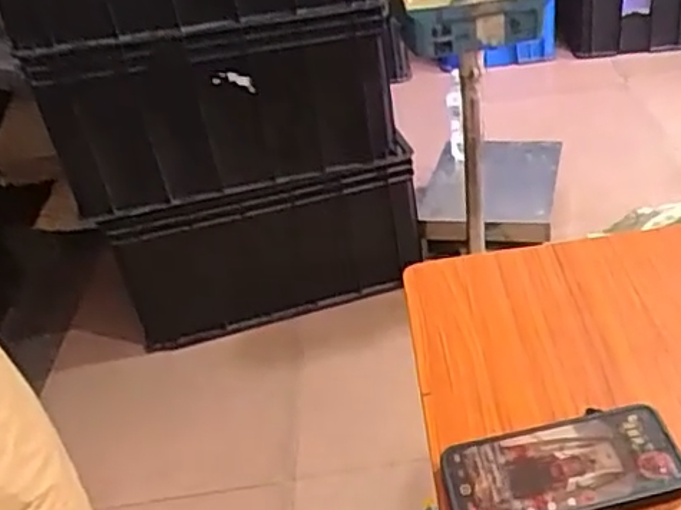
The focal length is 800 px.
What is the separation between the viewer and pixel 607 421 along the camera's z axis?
55.0cm

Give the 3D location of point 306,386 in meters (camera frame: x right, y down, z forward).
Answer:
(-0.062, 0.254, 1.577)

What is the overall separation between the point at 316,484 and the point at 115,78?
0.772m

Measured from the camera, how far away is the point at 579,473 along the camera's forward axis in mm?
520

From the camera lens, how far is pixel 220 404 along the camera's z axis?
5.335ft

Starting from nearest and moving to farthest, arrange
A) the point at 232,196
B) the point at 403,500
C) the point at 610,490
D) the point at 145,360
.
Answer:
the point at 610,490 < the point at 403,500 < the point at 232,196 < the point at 145,360

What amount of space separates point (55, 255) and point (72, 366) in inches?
19.66

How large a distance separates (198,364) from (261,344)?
142 mm

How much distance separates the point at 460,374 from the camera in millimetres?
654

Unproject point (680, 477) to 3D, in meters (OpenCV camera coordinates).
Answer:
(0.225, 0.149, 0.497)

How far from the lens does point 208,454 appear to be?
1.523 meters

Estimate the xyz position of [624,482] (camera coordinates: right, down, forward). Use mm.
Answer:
(188, 152, 502)

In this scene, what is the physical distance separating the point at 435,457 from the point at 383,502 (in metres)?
0.818

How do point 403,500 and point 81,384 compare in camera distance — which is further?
point 81,384

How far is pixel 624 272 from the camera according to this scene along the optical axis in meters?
0.711

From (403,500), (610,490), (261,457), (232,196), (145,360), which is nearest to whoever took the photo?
(610,490)

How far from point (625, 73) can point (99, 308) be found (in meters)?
1.854

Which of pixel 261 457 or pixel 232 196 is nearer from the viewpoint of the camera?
pixel 261 457

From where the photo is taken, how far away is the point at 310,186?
5.473ft

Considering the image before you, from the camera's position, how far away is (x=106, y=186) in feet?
5.175

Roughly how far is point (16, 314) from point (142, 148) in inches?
33.54

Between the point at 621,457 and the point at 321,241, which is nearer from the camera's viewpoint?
the point at 621,457

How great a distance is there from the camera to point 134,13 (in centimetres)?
143.4
